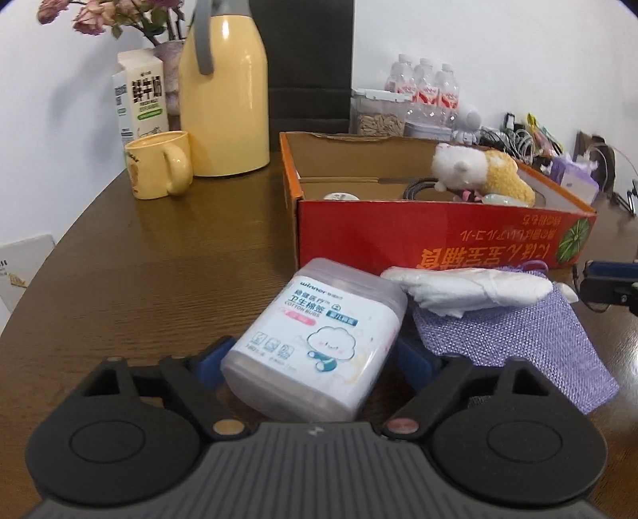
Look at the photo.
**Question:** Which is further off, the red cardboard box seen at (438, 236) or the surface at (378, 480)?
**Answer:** red cardboard box seen at (438, 236)

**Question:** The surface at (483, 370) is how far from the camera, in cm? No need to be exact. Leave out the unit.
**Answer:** 8

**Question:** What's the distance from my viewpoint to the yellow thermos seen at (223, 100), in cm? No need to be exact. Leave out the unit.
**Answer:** 35

